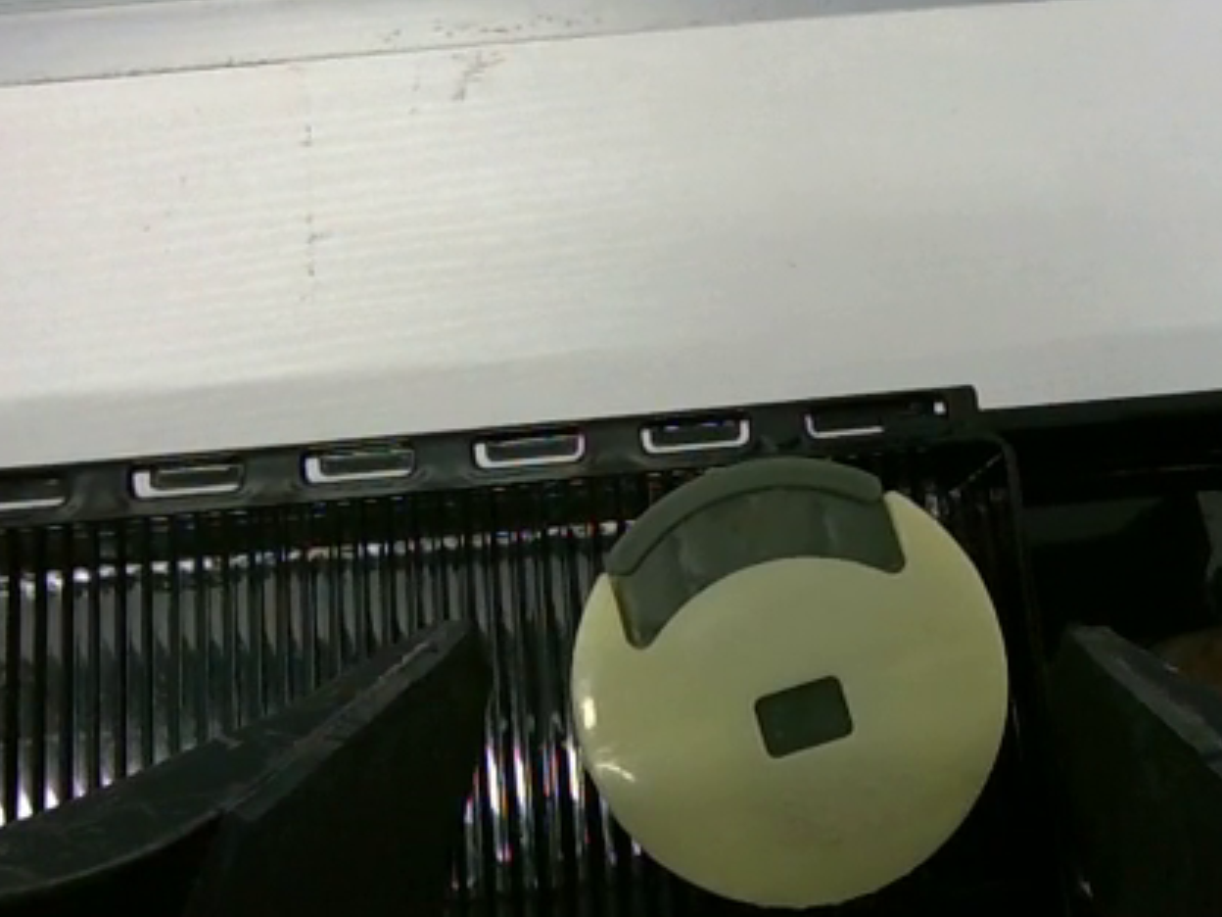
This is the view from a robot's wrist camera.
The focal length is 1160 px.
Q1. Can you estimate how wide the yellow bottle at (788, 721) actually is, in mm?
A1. about 46 millimetres

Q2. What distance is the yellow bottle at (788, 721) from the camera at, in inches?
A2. about 4.7 inches

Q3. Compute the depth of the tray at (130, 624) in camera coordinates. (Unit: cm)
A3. about 21.7 centimetres

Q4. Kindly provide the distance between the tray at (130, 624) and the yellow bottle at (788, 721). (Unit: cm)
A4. about 15.6 centimetres

